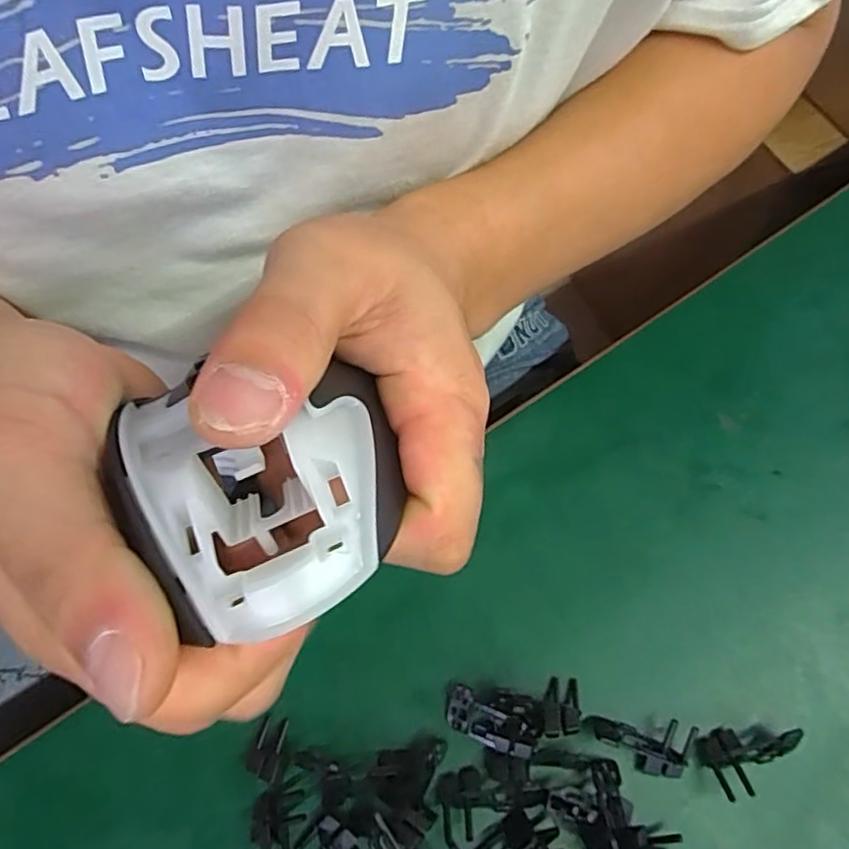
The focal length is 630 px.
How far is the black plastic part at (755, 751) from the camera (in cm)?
28.1
